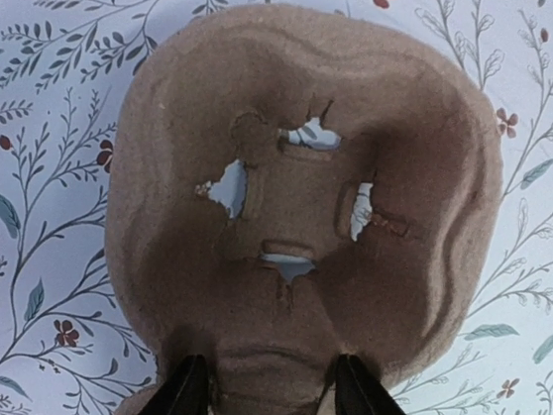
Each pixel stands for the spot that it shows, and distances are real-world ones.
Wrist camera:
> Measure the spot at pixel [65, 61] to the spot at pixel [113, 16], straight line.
0.029 m
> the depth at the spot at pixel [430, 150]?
0.087 m
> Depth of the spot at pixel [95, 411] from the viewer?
0.140 m
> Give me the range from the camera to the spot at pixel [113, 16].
0.116 m
